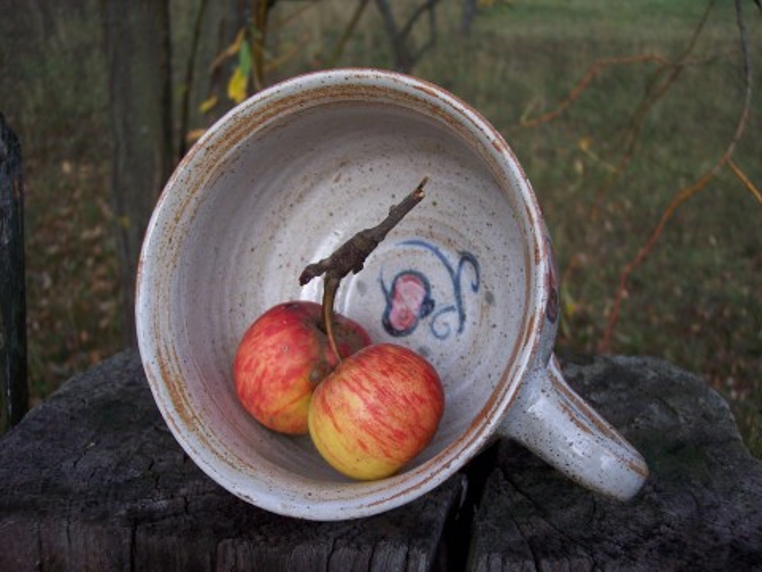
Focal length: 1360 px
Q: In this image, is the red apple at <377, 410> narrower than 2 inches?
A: Yes
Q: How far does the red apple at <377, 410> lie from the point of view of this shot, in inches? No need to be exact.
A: 12 inches
